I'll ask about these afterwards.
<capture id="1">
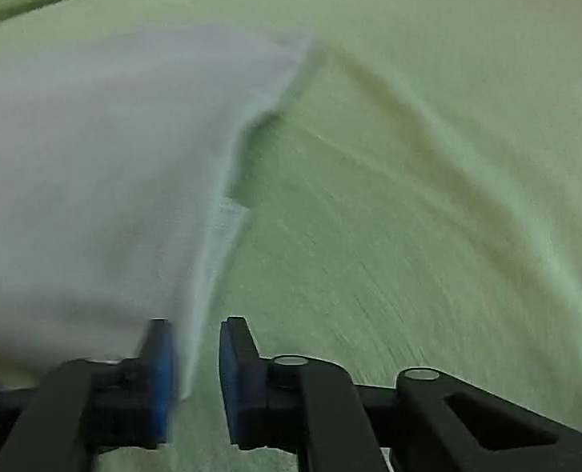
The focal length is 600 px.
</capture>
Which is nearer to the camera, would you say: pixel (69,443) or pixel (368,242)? pixel (69,443)
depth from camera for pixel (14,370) around 16.4 cm
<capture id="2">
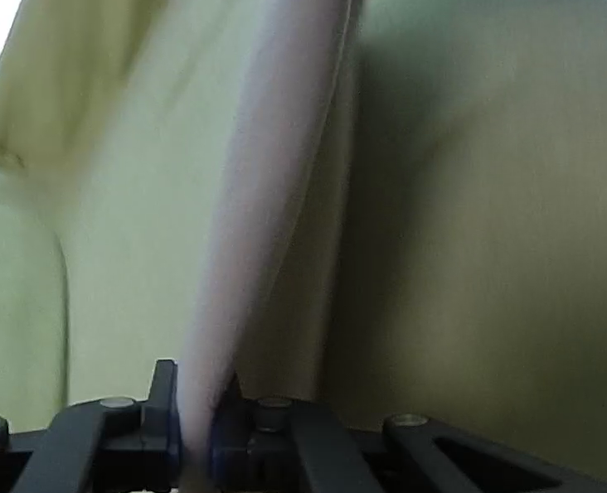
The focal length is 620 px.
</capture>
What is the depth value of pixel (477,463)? around 8.7 cm
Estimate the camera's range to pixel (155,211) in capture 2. around 48.9 cm
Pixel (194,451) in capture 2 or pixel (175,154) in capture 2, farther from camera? pixel (175,154) in capture 2
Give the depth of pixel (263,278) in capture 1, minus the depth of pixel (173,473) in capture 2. 9.1 cm
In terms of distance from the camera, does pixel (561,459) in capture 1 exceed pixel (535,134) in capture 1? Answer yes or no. no
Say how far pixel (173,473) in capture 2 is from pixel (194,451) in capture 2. around 0.9 cm
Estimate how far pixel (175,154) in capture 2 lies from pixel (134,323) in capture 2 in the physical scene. around 13.7 cm
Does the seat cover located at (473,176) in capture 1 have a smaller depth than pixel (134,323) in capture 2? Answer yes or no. yes
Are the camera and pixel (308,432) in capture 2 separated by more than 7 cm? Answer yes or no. yes
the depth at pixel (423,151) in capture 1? around 22.9 cm
